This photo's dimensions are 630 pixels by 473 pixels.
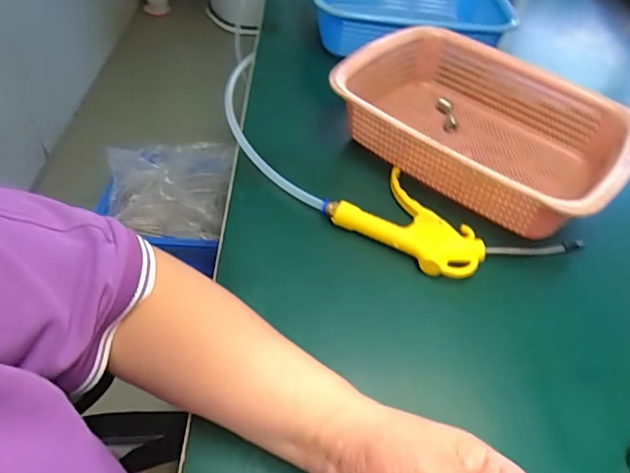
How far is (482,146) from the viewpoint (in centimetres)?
56.4

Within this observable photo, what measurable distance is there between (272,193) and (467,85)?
302 mm

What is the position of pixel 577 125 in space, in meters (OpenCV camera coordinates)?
(0.301, -0.127, 0.515)

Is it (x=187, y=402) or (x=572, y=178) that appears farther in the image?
(x=572, y=178)

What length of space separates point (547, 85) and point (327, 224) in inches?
12.53

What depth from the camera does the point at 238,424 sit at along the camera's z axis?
0.295 m

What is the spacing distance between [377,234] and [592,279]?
0.201m

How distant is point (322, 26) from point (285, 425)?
534 millimetres

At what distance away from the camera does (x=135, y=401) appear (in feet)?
1.985

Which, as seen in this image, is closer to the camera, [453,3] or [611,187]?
[611,187]

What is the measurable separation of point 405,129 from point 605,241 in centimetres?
22.5

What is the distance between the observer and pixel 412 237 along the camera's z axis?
41.9 centimetres

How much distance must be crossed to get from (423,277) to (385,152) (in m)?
0.143

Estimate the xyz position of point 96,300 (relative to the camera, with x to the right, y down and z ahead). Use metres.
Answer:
(-0.119, 0.034, 0.272)

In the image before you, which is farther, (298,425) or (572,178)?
(572,178)

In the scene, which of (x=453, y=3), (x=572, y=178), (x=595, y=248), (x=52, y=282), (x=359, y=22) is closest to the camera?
(x=52, y=282)

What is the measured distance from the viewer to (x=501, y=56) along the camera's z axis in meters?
0.550

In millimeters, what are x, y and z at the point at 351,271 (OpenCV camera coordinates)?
(34, 31, 438)

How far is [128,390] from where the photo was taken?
23.72 inches

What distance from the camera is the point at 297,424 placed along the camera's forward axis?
0.900ft

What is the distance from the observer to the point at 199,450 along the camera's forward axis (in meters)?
0.307

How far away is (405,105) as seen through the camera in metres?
0.578

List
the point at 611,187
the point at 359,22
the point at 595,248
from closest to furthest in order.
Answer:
1. the point at 611,187
2. the point at 595,248
3. the point at 359,22
